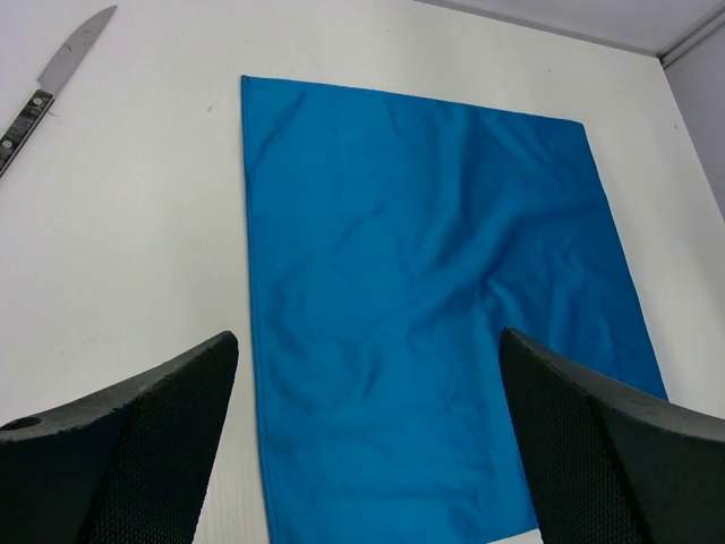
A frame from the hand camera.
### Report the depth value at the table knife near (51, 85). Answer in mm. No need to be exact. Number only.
380

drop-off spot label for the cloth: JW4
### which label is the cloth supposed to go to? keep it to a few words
JW4

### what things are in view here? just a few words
a knife, a blue cloth, two black gripper fingers, a white surface

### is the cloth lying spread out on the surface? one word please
yes

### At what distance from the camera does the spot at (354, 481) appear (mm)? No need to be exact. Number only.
370

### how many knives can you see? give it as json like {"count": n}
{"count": 1}

